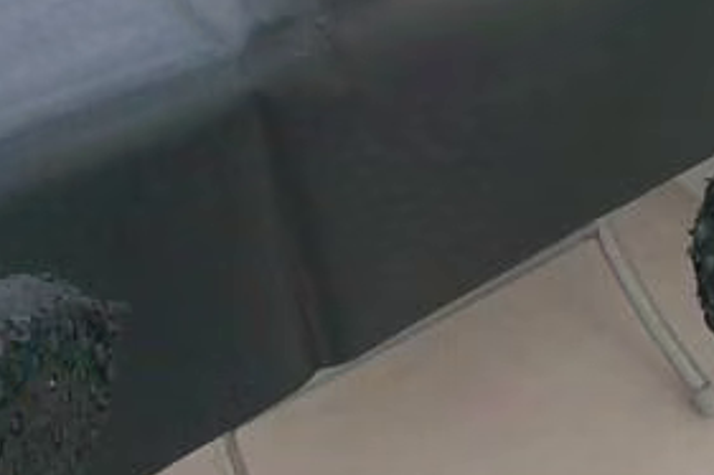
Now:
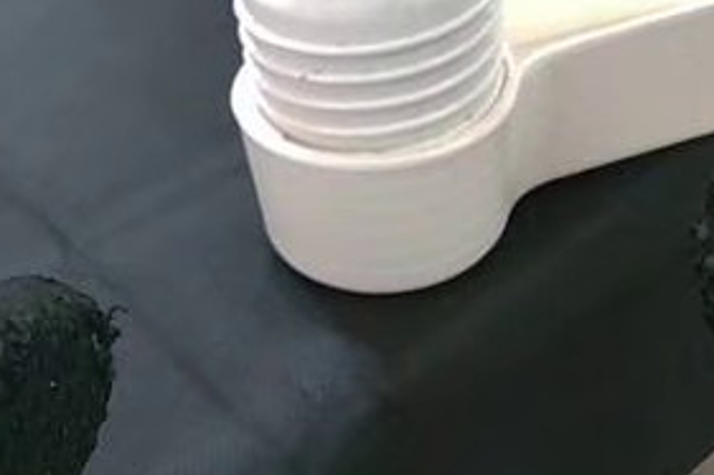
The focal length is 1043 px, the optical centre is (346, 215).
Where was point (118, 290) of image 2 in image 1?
out of view
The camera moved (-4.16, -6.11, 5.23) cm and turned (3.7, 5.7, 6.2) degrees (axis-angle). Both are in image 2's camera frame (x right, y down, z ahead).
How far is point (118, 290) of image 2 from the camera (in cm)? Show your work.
Match in image 1: out of view, so can't triangulate
Estimated depth ≈ 22.2 cm
